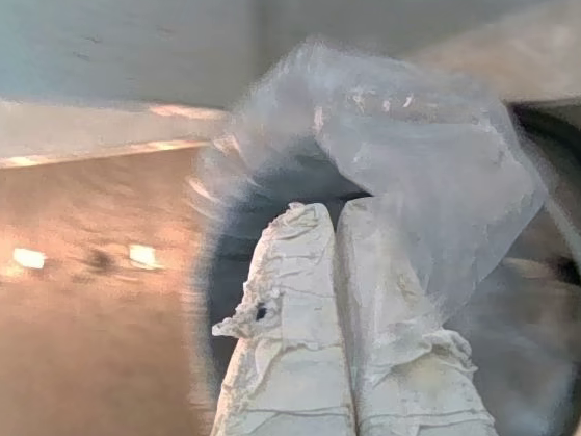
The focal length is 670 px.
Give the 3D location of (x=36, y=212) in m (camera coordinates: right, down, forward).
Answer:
(-0.304, -0.005, 0.790)

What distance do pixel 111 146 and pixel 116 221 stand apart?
0.082m

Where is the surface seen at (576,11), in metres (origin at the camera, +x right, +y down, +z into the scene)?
(0.218, -0.157, 0.531)

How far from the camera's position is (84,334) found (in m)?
0.774

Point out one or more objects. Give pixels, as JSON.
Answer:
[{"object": "trash bag", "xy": [396, 150]}]

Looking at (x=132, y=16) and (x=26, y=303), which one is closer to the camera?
(x=132, y=16)

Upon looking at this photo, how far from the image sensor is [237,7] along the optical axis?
2.058ft

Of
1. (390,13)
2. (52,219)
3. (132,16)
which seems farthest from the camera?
(52,219)

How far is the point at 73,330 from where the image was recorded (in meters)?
0.782

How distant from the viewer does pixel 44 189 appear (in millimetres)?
783

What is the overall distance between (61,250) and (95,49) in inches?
15.29

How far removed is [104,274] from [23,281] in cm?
13.3

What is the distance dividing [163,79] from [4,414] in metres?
0.566

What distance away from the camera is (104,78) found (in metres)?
0.456

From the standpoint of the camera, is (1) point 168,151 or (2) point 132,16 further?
(1) point 168,151

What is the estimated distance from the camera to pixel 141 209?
0.721 metres

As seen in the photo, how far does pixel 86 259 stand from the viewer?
0.762 m

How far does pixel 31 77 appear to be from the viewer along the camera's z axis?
397 mm
